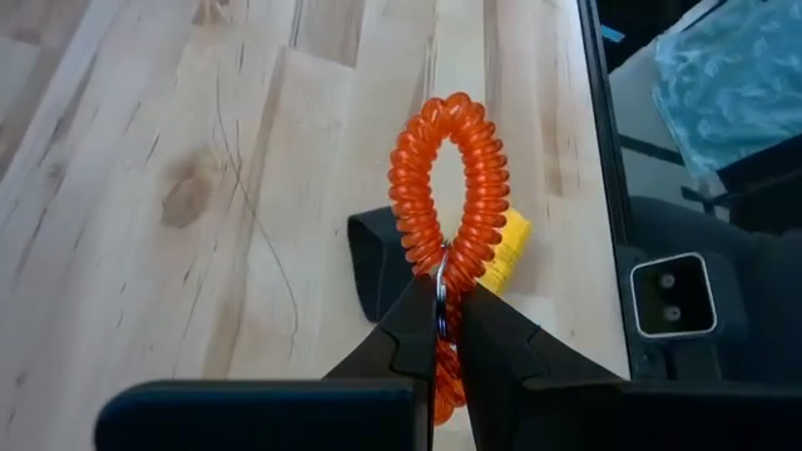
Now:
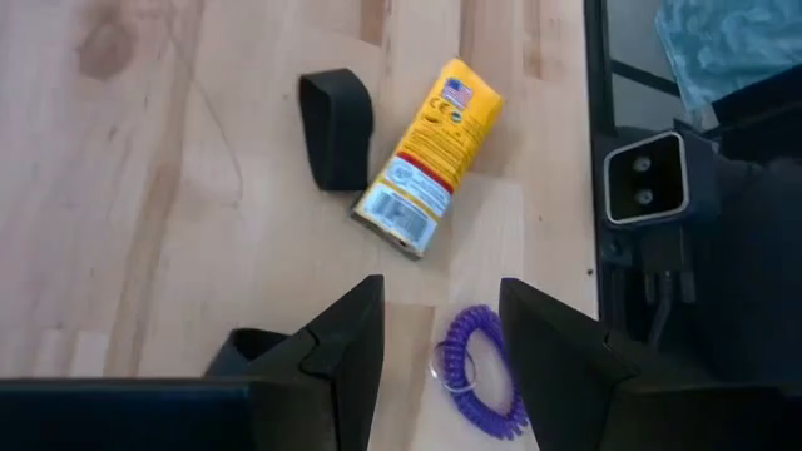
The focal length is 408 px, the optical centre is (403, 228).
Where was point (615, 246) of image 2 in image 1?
[648, 356]
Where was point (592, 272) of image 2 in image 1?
hidden
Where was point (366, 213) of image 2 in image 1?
hidden
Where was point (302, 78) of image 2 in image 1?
[352, 217]
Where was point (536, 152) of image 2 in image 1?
[564, 266]
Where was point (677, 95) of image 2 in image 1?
[682, 164]
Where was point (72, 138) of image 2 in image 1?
[152, 284]
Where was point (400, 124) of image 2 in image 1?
hidden
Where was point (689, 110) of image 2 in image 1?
[695, 178]
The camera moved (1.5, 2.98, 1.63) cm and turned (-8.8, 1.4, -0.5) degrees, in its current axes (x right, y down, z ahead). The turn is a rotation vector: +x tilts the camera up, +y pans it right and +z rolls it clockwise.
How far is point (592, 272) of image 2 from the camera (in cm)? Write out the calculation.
In image 1: hidden, so can't triangulate
Depth by eye ≈ 23.0 cm
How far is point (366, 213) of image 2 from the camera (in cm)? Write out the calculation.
In image 1: hidden, so can't triangulate
Depth by eye ≈ 17.2 cm
